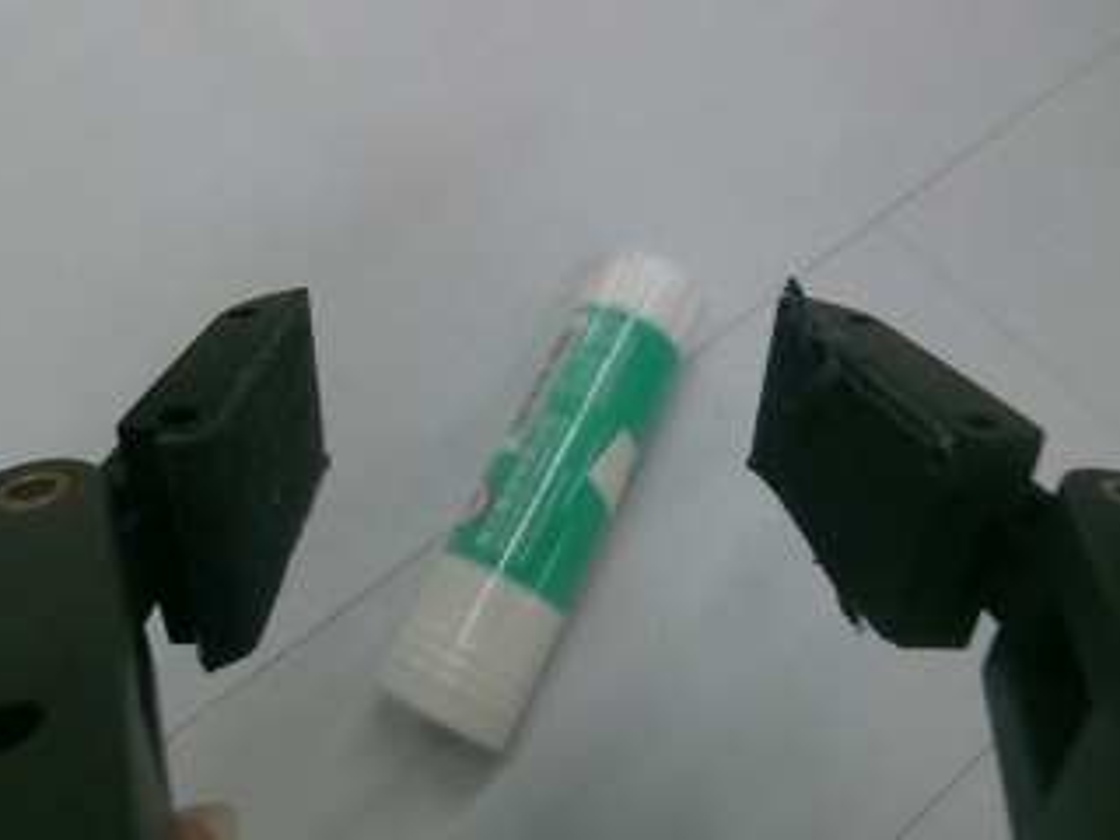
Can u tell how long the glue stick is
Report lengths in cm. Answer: 9.5 centimeters
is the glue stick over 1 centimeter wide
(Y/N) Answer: Y
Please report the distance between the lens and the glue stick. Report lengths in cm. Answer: 12.7 centimeters
